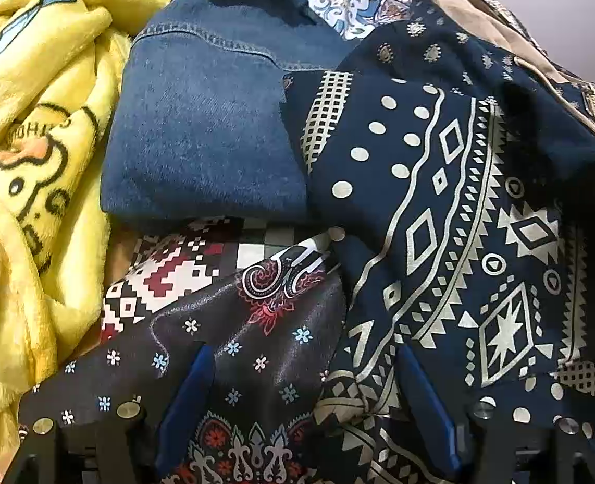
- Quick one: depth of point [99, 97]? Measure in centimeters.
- 15.1cm
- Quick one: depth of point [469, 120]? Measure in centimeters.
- 12.2cm
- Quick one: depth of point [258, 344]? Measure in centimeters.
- 11.2cm
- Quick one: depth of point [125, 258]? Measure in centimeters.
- 16.6cm
